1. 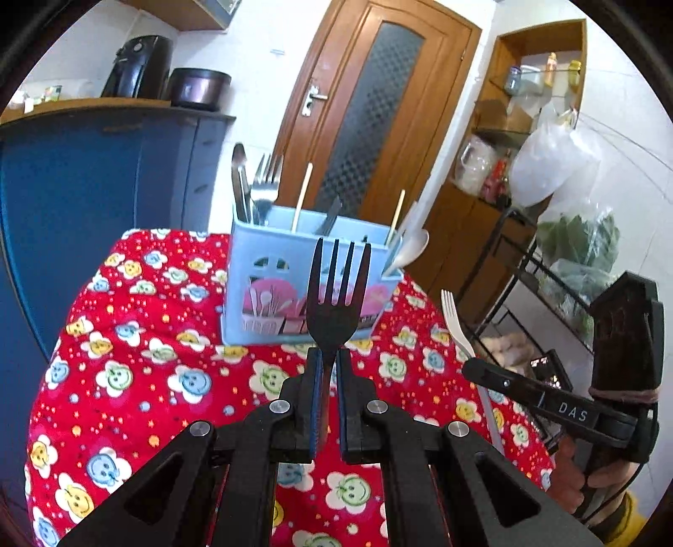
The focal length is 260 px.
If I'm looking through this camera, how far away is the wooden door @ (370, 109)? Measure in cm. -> 112.9
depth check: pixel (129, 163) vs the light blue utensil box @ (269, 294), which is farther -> pixel (129, 163)
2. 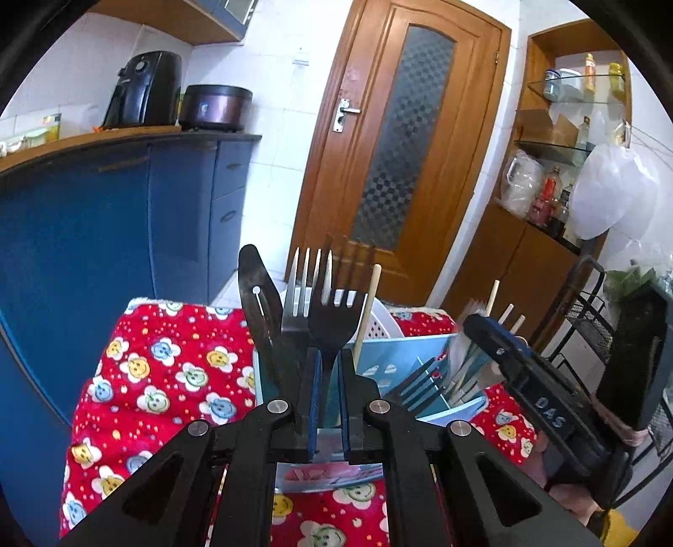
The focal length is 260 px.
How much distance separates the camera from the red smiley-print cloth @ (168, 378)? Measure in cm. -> 23.7
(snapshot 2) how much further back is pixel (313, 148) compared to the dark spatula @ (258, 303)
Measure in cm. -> 98.5
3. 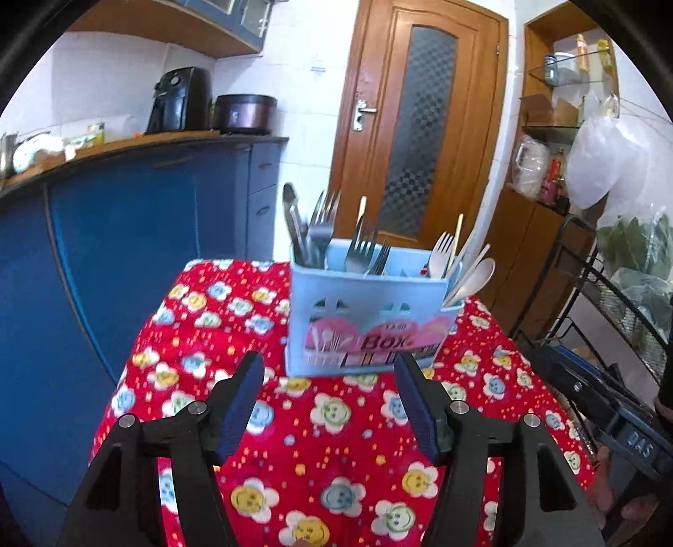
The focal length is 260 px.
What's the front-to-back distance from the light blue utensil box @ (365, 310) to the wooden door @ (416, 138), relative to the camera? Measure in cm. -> 91.9
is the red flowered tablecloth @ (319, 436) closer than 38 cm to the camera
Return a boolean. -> true
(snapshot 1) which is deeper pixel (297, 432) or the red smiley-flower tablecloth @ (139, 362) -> red smiley-flower tablecloth @ (139, 362)
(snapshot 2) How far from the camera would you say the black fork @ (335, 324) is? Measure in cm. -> 12.2
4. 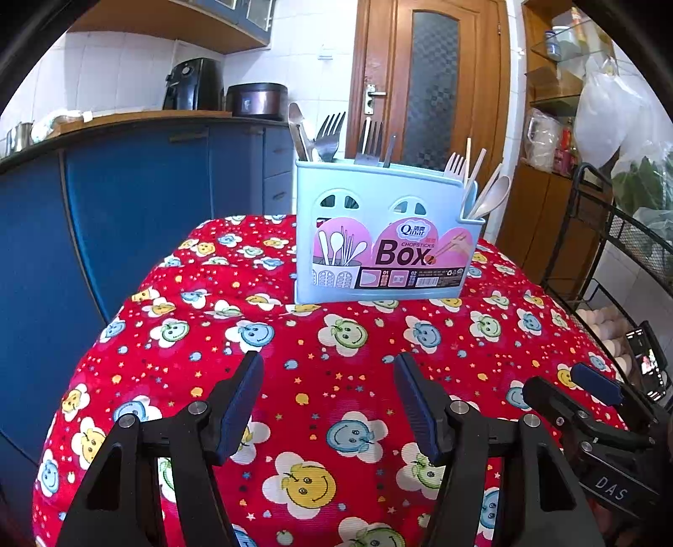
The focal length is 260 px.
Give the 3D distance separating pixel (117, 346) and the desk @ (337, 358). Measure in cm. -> 19.3
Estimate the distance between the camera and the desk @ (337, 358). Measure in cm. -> 19.3
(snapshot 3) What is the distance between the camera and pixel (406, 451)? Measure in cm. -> 20.9
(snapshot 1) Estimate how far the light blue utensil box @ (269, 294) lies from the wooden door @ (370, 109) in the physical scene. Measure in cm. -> 133.7
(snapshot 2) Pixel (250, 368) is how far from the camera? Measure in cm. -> 28.8
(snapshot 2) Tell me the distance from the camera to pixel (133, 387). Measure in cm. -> 21.0
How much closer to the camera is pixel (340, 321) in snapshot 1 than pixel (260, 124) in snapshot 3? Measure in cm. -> 85.8
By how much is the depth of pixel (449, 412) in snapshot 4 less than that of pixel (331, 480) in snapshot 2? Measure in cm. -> 8.8
